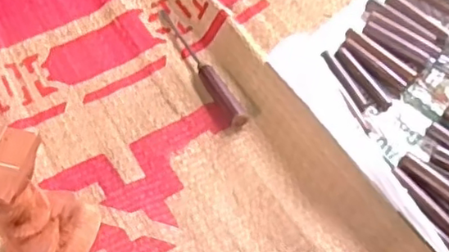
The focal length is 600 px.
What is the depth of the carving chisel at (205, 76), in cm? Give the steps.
Opposite edges: (160, 10), (244, 125)
Real span ≈ 20.1 cm
Span in pixels = sqrt((244 - 160)^2 + (125 - 10)^2) = 142 px
Depth = focal length * real span / span in pixels = 600 * 20.1 / 142 = 84.9 cm
